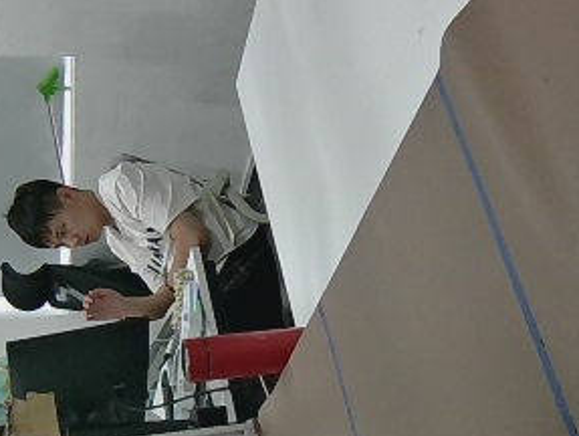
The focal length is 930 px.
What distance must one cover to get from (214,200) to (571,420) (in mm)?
2107

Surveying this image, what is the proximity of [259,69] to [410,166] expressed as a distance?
853mm

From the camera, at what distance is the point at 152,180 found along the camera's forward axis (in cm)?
266.3

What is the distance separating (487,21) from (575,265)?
0.694 feet

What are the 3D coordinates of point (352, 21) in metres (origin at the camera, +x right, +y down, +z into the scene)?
(0.083, -0.258, 1.266)

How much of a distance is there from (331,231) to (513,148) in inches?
26.82

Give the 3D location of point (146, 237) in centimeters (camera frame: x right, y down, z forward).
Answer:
(-41.6, 5.7, 273.2)

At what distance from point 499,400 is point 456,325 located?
8.8 centimetres

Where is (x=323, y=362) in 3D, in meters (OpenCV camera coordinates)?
(0.042, 0.176, 1.130)

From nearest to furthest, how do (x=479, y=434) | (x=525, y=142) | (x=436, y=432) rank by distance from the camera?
(x=525, y=142) → (x=479, y=434) → (x=436, y=432)

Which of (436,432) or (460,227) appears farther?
(436,432)

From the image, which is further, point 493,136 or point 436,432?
point 436,432

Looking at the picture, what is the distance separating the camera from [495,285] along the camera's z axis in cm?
73.5

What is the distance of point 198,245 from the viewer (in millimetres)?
2574

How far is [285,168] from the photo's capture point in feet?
5.170

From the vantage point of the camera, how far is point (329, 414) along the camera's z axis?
1.117m

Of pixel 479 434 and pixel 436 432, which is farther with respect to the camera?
pixel 436 432

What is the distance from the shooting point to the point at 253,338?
4.401ft

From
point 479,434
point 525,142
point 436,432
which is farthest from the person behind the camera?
point 436,432

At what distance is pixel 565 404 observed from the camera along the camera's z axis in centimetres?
65.0

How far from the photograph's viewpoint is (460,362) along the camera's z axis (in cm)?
79.6

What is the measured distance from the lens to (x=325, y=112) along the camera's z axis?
1.374m

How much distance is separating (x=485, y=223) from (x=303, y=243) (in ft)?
2.531
